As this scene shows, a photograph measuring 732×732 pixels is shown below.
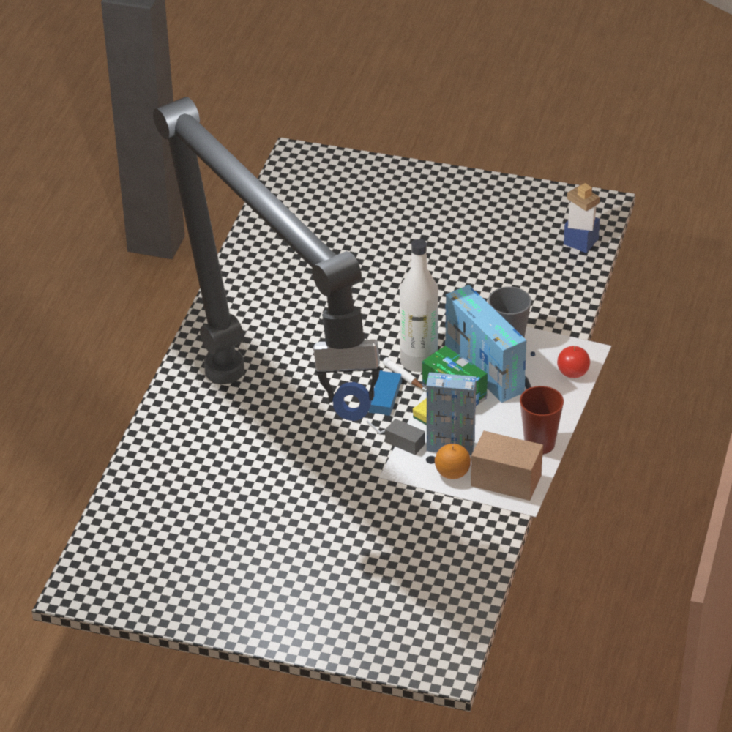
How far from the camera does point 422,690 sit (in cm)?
411.9

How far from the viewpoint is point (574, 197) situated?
4.950m

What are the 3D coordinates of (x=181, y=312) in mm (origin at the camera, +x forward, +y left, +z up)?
(6090, 478, 137)

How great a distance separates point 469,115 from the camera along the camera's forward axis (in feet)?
22.034

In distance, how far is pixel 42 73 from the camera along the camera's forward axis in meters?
6.902

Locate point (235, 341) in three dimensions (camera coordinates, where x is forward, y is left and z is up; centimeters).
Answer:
(466.7, 25.9, 4.9)

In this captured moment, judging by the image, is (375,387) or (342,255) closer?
(342,255)

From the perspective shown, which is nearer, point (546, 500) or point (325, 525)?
point (325, 525)

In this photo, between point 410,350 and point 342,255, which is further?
point 410,350

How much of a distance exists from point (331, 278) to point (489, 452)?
1.715ft

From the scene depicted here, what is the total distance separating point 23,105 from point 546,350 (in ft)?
8.287

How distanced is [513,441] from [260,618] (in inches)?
23.71

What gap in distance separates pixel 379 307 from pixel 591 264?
0.468 m

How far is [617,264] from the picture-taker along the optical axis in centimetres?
620.9

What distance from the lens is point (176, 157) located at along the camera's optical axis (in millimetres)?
4464

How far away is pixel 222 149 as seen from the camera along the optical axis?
14.295ft

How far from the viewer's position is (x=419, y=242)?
4567mm

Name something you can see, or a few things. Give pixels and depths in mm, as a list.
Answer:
- cube [584,191]: 4929 mm
